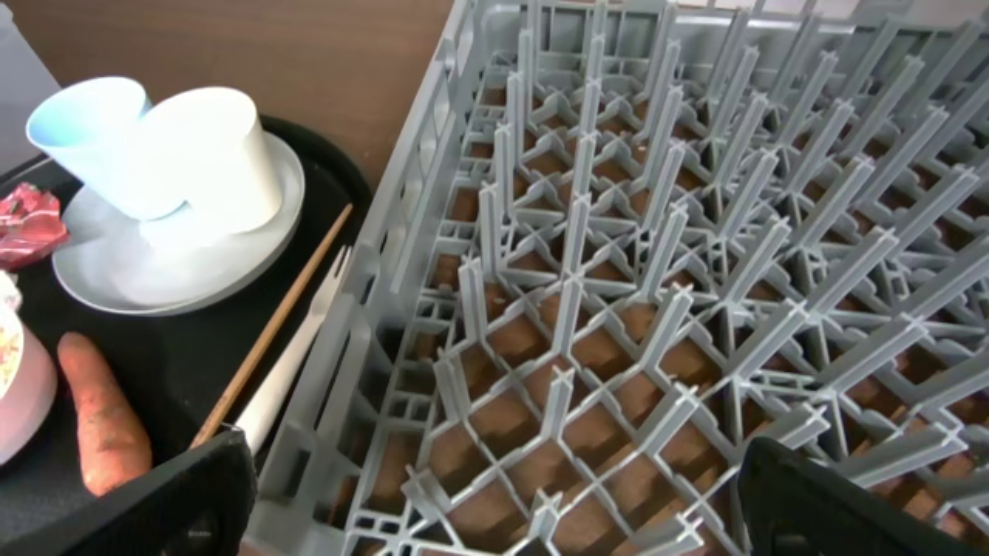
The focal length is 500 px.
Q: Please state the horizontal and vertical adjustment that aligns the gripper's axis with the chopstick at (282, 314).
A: It's 14.3 cm to the left and 9.3 cm down in the gripper's frame.
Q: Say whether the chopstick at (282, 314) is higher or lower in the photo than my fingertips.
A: The chopstick at (282, 314) is higher in the photo.
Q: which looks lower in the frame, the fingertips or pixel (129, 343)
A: In the frame, the fingertips appear lower than pixel (129, 343).
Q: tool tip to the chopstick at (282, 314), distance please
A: It measures 28.4 cm.
